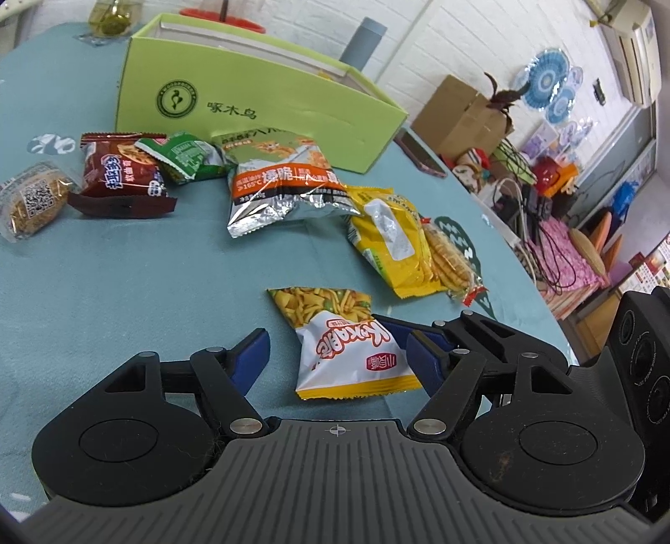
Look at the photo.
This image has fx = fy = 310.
Query: Should a planner that only sees the right half of the picture be able to grasp the box near (x=203, y=78)?
(A) yes
(B) no
Result: B
Query: Measuring x from the photo's centre, increasing to the left, is the box near (x=203, y=78)'s horizontal error negative or positive?
(A) positive
(B) negative
Result: A
